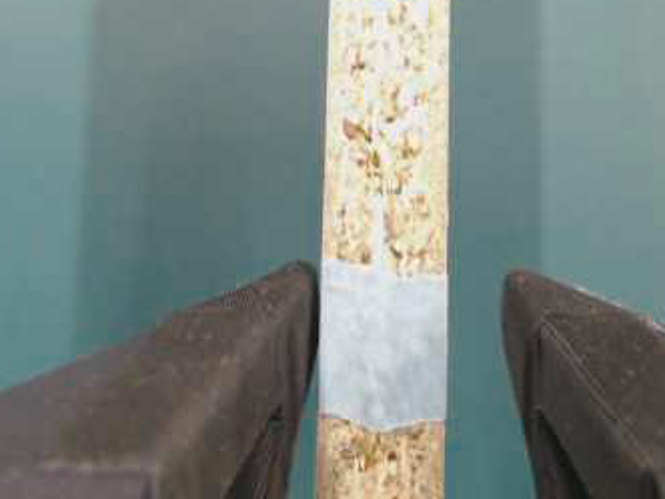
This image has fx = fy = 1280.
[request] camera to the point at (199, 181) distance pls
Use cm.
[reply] around 20.1 cm
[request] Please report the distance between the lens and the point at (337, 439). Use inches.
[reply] around 5.8 in
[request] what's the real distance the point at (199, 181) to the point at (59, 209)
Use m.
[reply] around 0.022 m
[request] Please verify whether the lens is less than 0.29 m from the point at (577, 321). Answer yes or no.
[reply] yes
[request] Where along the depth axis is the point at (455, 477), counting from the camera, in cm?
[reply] around 19.3 cm
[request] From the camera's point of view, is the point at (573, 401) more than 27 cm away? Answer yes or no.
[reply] no
